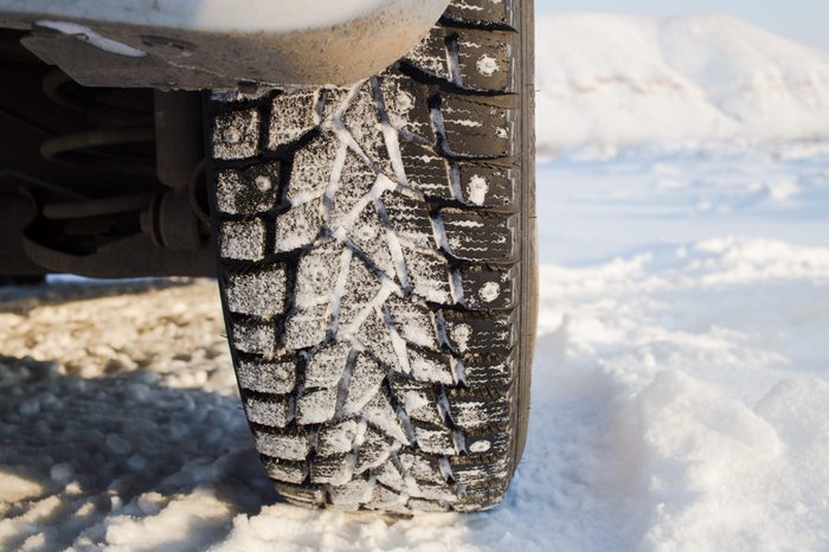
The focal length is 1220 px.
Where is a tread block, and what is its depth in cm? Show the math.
Location: (367, 127)
Endpoints: (358, 92), (384, 172)
Span in pixels = √((384 − 358)² + (172 − 92)²) = 84 px
Actual span ≈ 5.5 cm
Distance = focal length × actual span ÷ span in pixels = 1220 × 5.5 ÷ 84 = 79.9 cm
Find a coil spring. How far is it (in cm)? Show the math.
Location: (98, 136)
Endpoints: (42, 85), (154, 167)
Span in pixels = √((154 − 42)² + (167 − 85)²) = 139 px
Actual span ≈ 12.4 cm
Distance = focal length × actual span ÷ span in pixels = 1220 × 12.4 ÷ 139 = 108.8 cm
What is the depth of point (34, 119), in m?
1.128
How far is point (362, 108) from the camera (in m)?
0.805
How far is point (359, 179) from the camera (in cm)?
81.5
